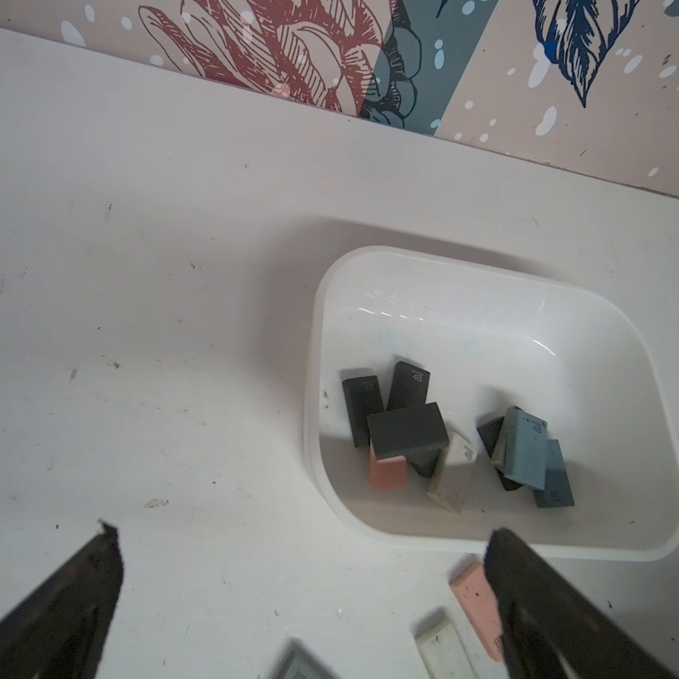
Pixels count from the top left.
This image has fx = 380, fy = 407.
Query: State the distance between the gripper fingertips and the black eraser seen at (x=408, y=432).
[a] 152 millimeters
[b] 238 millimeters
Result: a
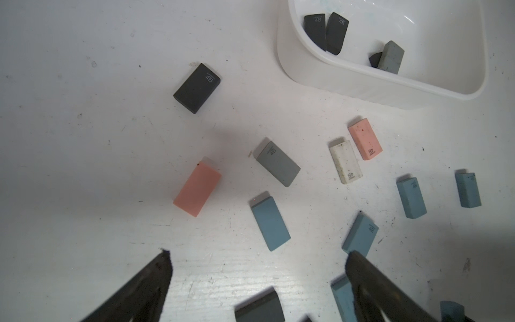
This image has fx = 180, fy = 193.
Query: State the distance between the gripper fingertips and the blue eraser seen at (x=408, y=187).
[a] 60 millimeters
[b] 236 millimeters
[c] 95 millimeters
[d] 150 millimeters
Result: b
